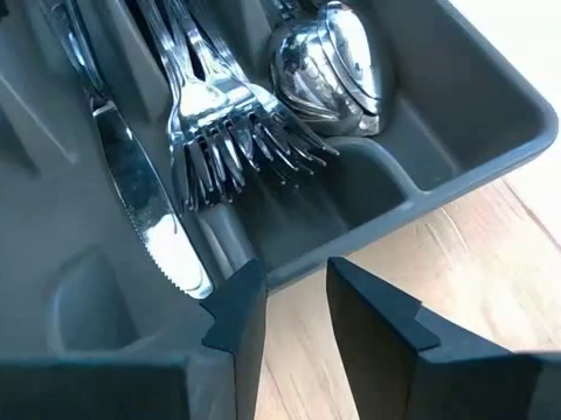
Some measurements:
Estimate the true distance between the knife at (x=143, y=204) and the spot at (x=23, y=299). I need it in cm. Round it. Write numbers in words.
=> Six centimetres.
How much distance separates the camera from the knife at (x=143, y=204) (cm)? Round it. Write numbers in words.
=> Sixteen centimetres.
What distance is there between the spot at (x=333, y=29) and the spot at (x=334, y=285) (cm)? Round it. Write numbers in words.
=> Twelve centimetres.
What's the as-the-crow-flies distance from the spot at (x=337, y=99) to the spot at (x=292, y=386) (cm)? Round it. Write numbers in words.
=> Twelve centimetres.
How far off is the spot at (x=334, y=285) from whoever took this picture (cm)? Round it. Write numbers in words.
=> Ten centimetres.
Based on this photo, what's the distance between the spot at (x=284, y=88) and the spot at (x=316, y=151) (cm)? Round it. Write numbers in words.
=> Three centimetres.
